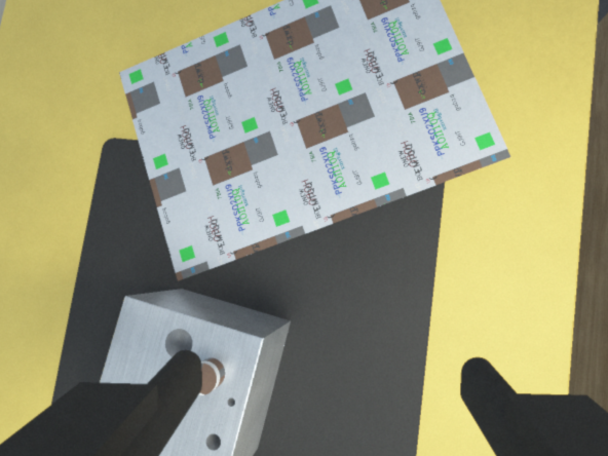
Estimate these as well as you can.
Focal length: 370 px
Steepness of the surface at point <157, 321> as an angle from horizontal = 0 deg
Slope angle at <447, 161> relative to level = 0 deg
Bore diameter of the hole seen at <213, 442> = 1cm
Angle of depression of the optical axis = 77 deg
